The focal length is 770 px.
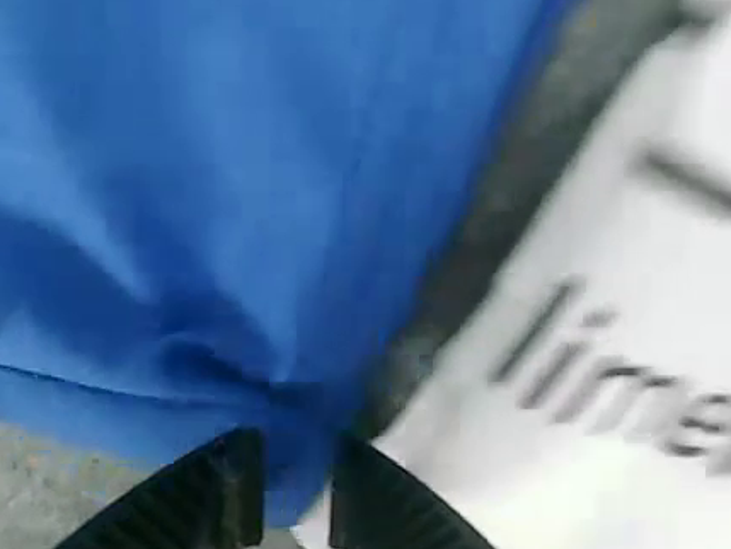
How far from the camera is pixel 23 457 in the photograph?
0.160 meters

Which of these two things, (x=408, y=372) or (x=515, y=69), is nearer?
(x=515, y=69)

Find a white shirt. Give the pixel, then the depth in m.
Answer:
(672, 346), 0.115 m

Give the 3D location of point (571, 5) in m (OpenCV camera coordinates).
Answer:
(0.027, -0.035, 0.107)

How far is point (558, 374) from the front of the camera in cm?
11.5

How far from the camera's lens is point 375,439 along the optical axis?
13.6 centimetres

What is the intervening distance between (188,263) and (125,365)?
0.022 meters

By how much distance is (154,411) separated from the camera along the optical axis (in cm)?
13.2

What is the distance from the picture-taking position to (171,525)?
4.08 inches

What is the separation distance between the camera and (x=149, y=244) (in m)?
0.122

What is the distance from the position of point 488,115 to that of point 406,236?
0.068 feet

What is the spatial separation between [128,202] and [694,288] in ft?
0.277

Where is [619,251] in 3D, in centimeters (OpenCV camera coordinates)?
(3.5, -0.3, 10.9)

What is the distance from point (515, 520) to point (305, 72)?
8.1 centimetres

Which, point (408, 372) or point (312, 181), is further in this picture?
point (408, 372)

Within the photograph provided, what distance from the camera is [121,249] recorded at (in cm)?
12.3

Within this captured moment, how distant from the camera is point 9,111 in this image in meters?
0.115
